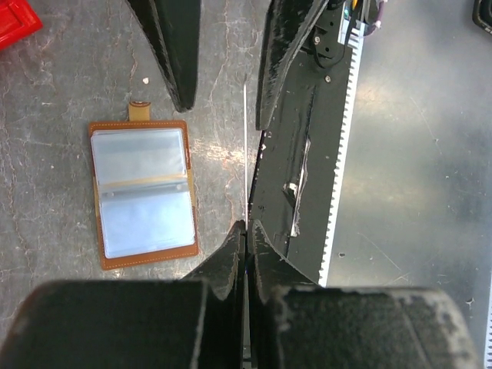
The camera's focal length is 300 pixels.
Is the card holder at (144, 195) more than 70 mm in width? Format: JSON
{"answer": true}

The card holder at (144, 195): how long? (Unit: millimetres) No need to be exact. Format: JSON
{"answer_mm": 156}

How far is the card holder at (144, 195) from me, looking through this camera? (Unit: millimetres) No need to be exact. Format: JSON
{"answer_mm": 330}

